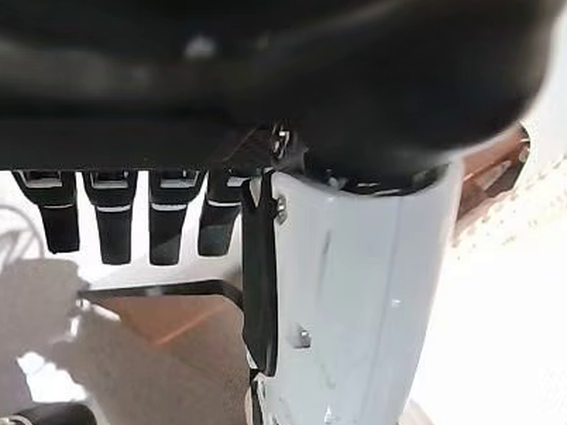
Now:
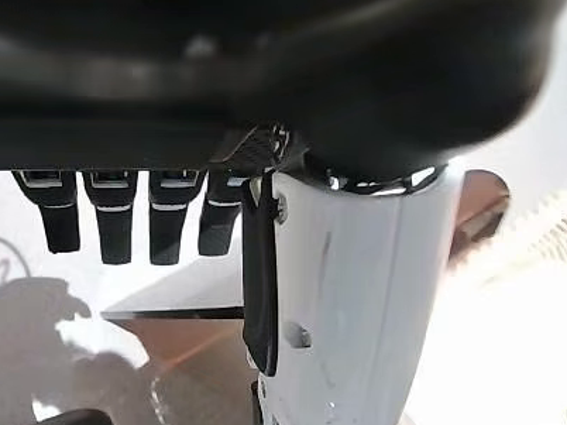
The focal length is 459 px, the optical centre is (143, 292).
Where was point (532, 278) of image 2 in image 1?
[559, 240]
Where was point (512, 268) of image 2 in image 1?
[537, 228]
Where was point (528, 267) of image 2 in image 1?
[554, 227]
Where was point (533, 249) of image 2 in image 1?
[561, 205]
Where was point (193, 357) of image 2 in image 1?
[182, 338]
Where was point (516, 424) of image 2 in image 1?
[539, 408]
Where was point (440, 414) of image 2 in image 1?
[453, 398]
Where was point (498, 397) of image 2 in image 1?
[519, 377]
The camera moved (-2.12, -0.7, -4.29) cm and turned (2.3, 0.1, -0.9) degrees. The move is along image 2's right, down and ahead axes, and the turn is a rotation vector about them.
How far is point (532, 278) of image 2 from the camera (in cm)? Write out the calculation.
Match in image 1: (559, 240)
Lens distortion: small
Corrected for the turn = (559, 240) rotated by (-2.3, -0.1, 0.9) degrees = (557, 265)
Shift in x = 557 - 532 = 25 px
Pixels from centre = 557 - 143 = 414 px
Depth = (focal length · move right - pixels from centre · move ahead) / shift = (459 · (-2.12) - 414 · (-4.29)) / 25 = (-973.08 - (-1776.06)) / 25 = 802.98 / 25 = 32.1 cm
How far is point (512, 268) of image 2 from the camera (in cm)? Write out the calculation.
Match in image 1: (537, 228)
Lens distortion: small
Corrected for the turn = (537, 228) rotated by (-2.3, -0.1, 0.9) degrees = (535, 253)
Shift in x = 535 - 512 = 23 px
Pixels from centre = 535 - 143 = 392 px
Depth = (focal length · move right - pixels from centre · move ahead) / shift = (459 · (-2.12) - 392 · (-4.29)) / 23 = (-973.08 - (-1681.68)) / 23 = 708.6 / 23 = 30.8 cm
